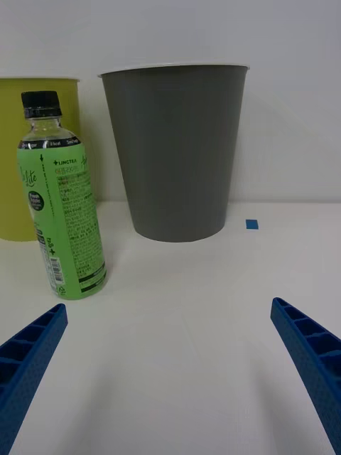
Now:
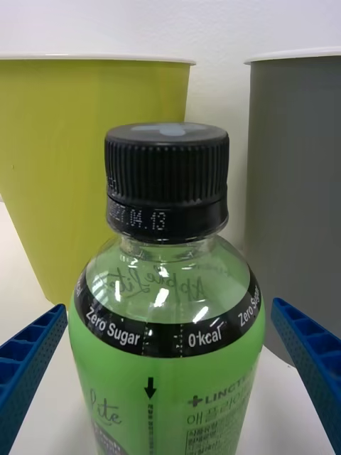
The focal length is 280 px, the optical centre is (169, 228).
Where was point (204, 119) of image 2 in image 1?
[97, 115]
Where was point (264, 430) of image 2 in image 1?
[135, 262]
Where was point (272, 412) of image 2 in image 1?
[141, 256]
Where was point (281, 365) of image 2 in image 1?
[151, 242]
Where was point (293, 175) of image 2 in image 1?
[124, 126]
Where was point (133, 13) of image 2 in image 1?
[40, 51]
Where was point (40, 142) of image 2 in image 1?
out of view
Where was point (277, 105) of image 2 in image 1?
[110, 94]
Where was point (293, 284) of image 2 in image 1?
[142, 186]
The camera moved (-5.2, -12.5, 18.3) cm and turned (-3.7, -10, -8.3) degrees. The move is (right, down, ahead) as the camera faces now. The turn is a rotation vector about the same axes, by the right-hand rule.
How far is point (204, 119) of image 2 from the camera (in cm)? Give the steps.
In image 1: (97, 115)
Lens distortion: small
Corrected for the turn = (97, 115) rotated by (3.7, 10, 8.3) degrees = (164, 91)
Disparity in x = 164 - 204 = -40 px
Pixels from centre = 164 - 169 = -5 px
Depth = (focal length * move right - pixels from centre * move ahead) / disparity = (280 * (-5.2) - (-5) * 18.3) / (-40) = (-1456 - (-91.5)) / (-40) = -1364.5 / (-40) = 34.1 cm
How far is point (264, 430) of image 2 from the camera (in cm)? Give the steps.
In image 1: (135, 262)
Lens distortion: small
Corrected for the turn = (135, 262) rotated by (3.7, 10, 8.3) degrees = (181, 242)
Disparity in y = 242 - 430 = -188 px
Pixels from centre = 242 - 228 = 14 px
Depth = (focal length * move down - pixels from centre * move ahead) / disparity = (280 * (-12.5) - 14 * 18.3) / (-188) = (-3500 - 256.2) / (-188) = -3756.2 / (-188) = 20.0 cm
